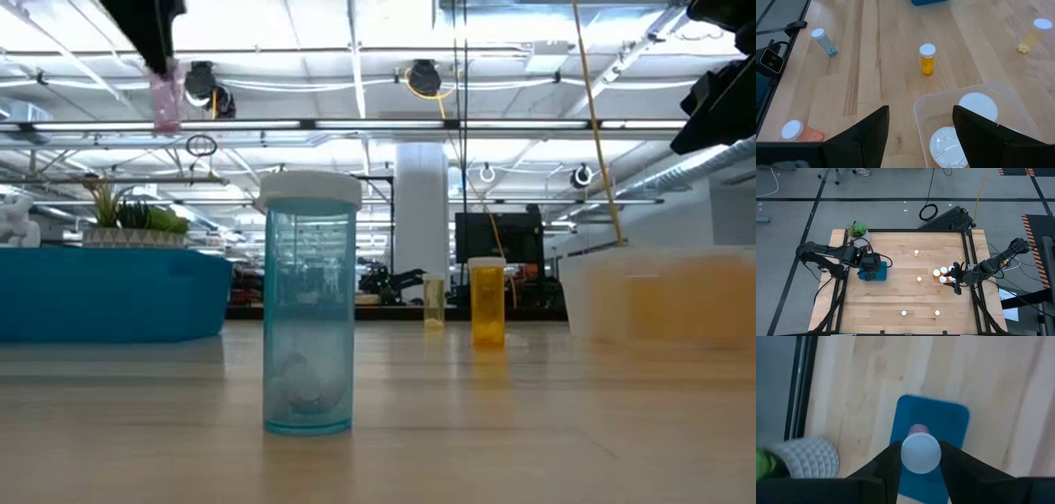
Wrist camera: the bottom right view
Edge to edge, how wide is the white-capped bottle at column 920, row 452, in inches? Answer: I'd estimate 1.0 in.
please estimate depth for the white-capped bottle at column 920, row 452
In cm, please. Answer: 10.0 cm.
